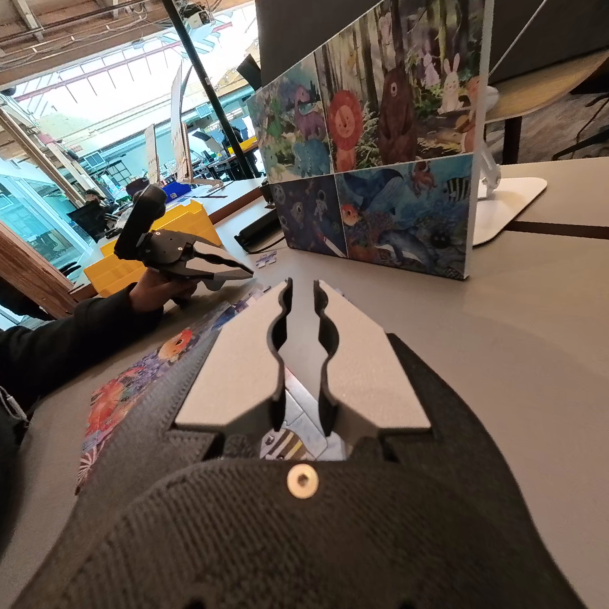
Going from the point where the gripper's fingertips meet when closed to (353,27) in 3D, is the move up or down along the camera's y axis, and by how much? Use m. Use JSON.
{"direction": "up", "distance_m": 0.215}

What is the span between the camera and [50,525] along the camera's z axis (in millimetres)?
217

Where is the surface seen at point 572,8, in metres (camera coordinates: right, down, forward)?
(0.159, -0.176, 0.152)

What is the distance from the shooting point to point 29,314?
1.798m

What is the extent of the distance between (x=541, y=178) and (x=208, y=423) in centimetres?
45.5

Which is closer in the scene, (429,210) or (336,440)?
(336,440)

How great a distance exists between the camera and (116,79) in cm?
499.4

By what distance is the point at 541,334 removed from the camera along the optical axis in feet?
0.598

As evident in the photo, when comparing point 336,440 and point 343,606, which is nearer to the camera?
point 343,606

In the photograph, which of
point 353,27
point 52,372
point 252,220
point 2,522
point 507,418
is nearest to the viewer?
point 507,418

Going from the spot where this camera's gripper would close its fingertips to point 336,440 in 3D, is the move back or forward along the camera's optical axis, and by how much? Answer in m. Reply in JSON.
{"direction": "forward", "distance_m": 0.028}

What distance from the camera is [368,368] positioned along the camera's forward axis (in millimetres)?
79

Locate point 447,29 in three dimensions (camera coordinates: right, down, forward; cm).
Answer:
(9.4, -18.1, 16.9)

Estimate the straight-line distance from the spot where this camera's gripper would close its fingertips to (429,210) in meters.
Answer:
0.162

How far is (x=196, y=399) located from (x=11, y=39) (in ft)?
20.323

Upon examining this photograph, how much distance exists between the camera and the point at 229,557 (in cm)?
4.1

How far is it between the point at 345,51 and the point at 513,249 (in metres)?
0.242

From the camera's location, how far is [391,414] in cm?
6.6

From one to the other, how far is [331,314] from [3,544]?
1.174 feet

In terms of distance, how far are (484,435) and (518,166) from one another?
0.480 metres

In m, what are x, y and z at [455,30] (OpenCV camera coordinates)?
(0.098, -0.178, 0.166)

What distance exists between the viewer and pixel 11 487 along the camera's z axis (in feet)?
0.860

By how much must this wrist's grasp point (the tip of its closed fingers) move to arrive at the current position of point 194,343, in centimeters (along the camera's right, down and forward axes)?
(-15.0, 6.7, 19.5)

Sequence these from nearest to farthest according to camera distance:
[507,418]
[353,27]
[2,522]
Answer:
[507,418]
[353,27]
[2,522]

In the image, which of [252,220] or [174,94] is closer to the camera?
[252,220]

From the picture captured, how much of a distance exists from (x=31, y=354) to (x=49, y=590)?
52.5cm

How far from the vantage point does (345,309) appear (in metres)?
0.107
